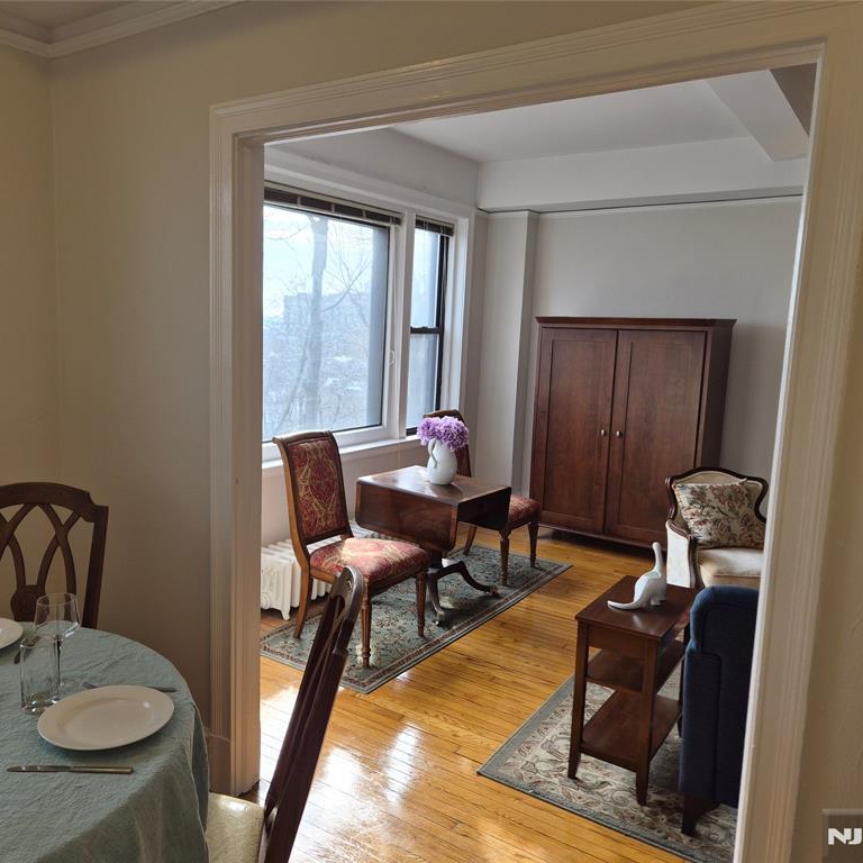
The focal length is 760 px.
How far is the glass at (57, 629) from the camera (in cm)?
171.2
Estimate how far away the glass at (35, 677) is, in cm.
161.5
